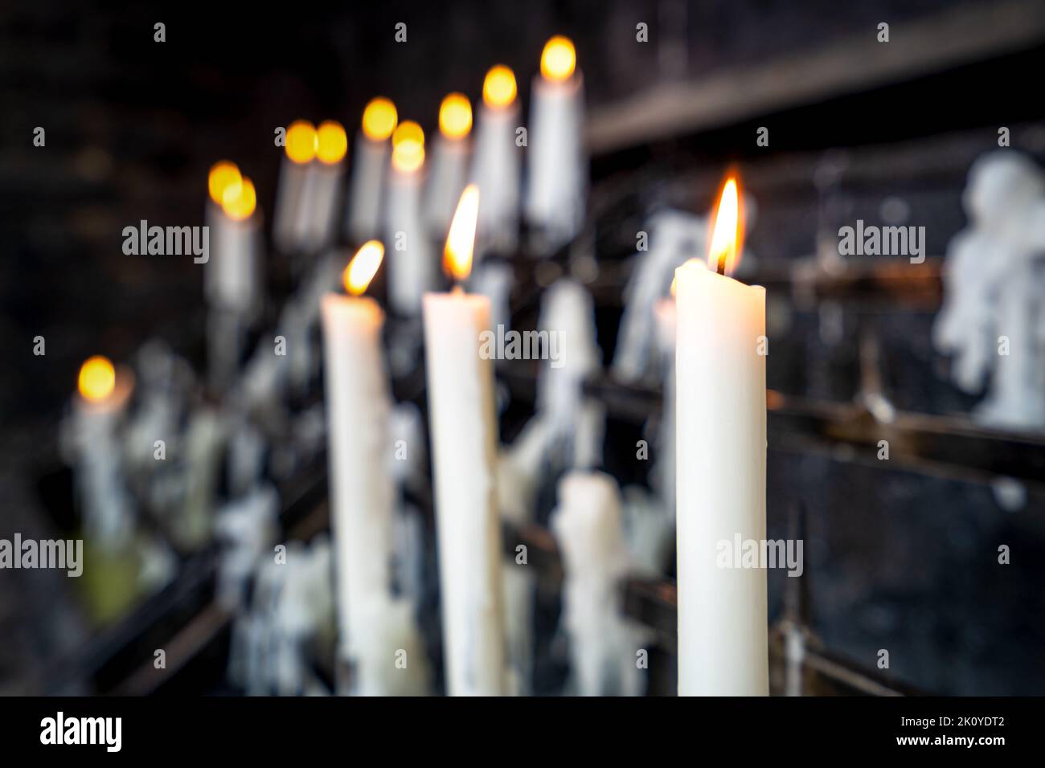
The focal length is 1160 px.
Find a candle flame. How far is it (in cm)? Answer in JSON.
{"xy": [727, 230], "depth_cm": 28.8}
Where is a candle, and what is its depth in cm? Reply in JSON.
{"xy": [721, 467], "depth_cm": 27.5}
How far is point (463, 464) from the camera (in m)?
0.337
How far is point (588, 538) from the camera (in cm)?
42.7
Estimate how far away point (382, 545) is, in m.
0.414
